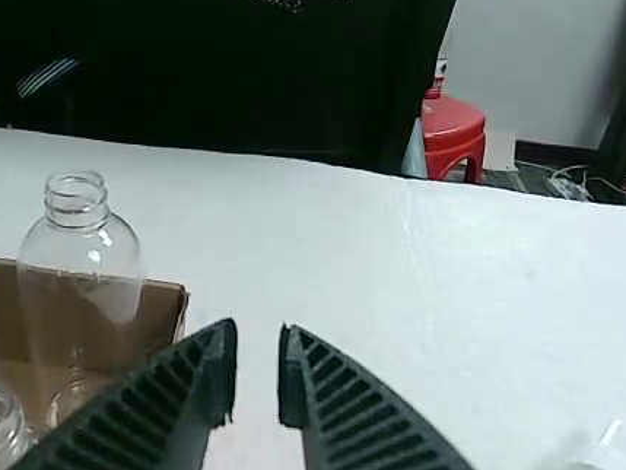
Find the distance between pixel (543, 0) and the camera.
2174 mm

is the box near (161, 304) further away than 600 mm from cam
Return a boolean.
False

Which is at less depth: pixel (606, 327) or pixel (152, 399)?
Pixel (152, 399)

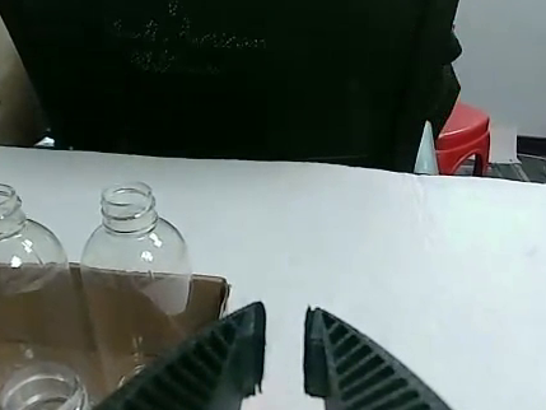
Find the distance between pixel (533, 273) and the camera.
368 mm

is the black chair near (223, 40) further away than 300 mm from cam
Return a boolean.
True

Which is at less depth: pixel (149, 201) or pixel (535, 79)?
Pixel (149, 201)

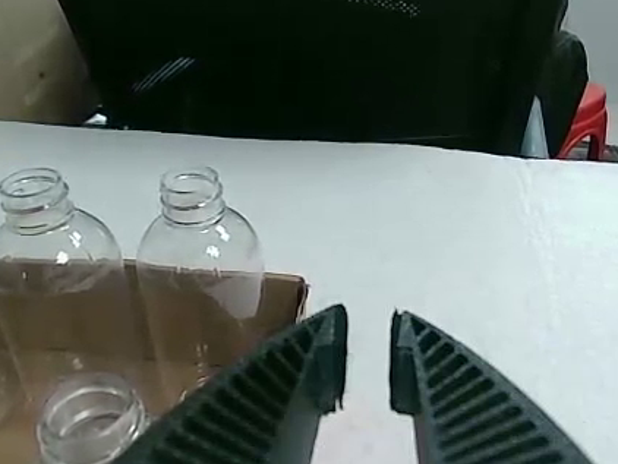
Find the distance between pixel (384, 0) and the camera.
564 mm

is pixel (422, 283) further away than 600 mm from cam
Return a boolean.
False

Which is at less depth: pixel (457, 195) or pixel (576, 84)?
Pixel (457, 195)

